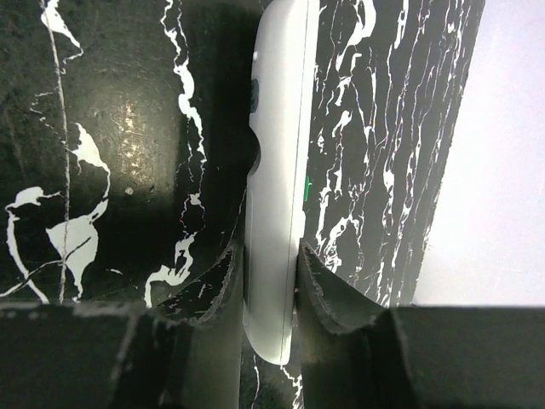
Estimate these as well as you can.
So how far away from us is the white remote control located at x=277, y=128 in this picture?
about 11.1 cm

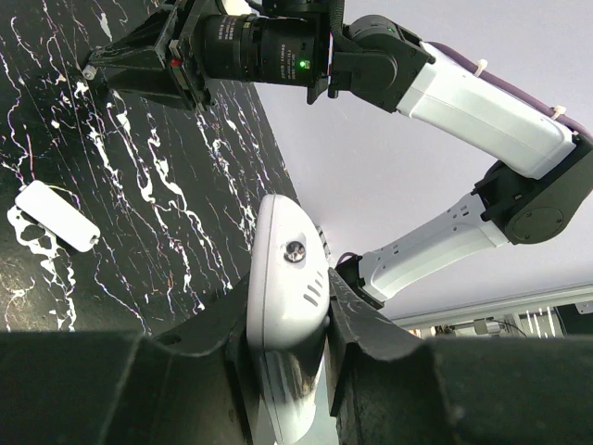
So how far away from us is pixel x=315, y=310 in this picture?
about 8.5 cm

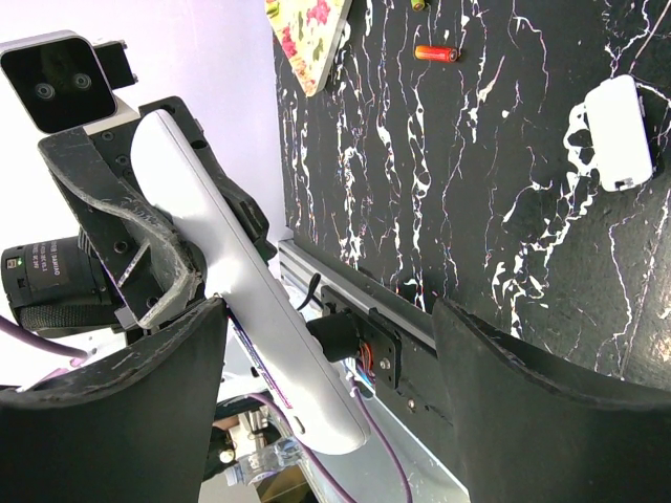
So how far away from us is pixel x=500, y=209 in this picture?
about 31.6 cm

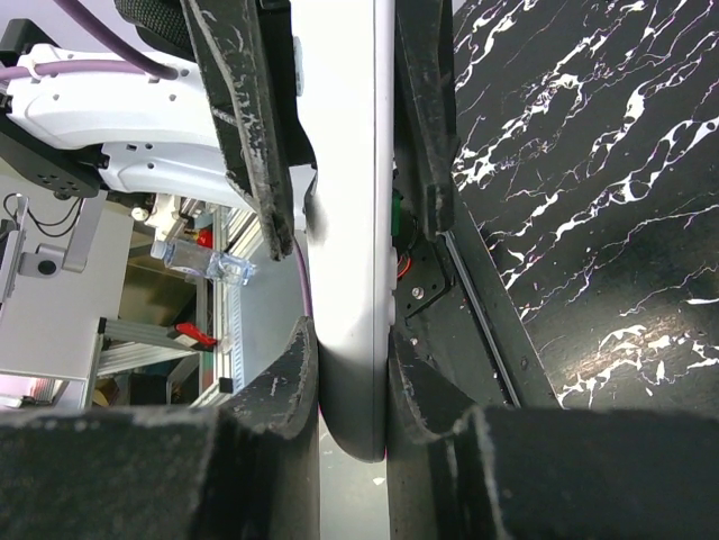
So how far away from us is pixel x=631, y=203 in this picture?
about 35.3 cm

